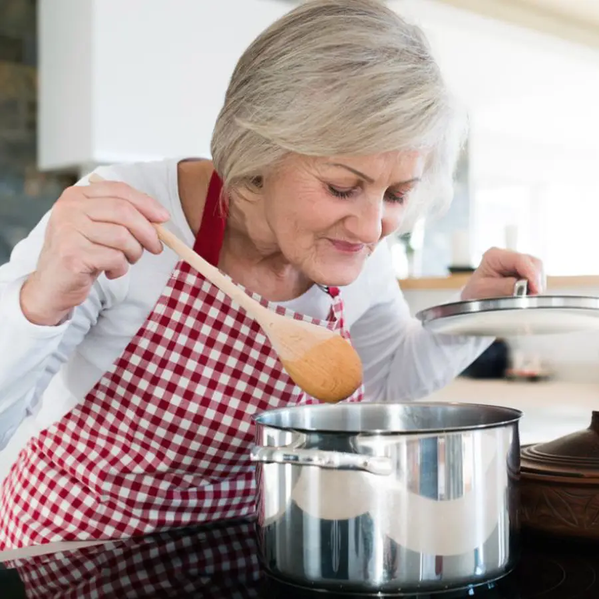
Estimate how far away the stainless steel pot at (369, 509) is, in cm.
54.6
